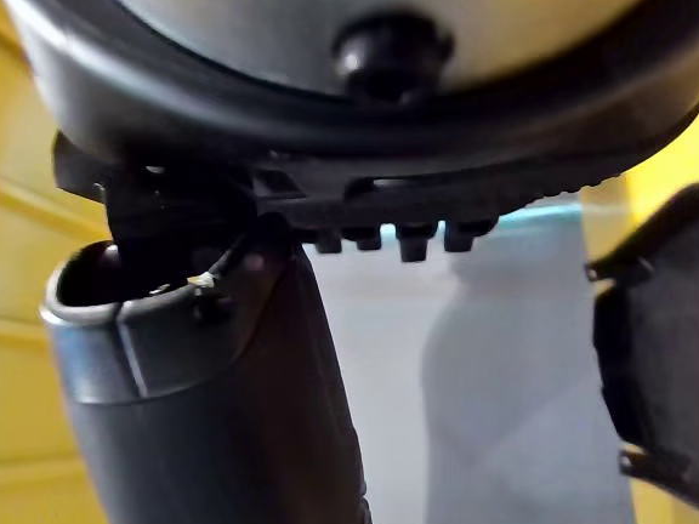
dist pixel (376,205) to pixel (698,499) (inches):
5.9
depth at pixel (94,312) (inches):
2.4
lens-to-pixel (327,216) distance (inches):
3.1
